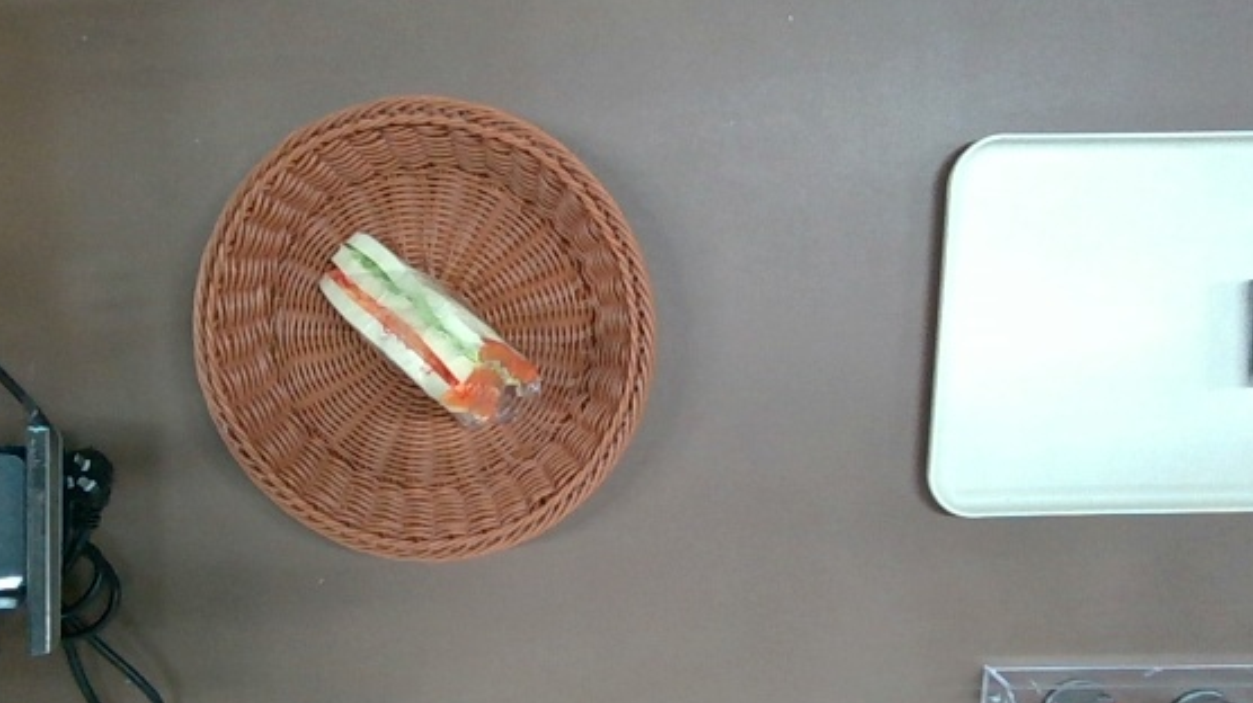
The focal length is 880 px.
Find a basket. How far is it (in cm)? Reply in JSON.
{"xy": [463, 188], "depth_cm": 57.5}
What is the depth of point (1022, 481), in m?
0.631
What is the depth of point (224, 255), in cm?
54.9
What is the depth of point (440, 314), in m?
0.503
